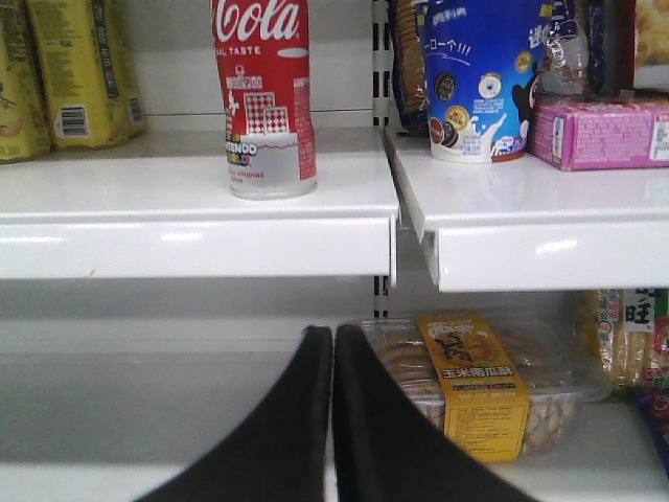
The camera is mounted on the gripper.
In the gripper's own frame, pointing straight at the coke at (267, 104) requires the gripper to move up.
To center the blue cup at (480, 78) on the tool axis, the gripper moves 9.7 cm right and 4.2 cm up.
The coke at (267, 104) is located 18.8 cm from the end effector's fingertips.
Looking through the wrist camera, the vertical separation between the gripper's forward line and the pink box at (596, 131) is 1.5 cm up.
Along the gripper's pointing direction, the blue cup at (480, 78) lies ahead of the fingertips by 24.8 cm.
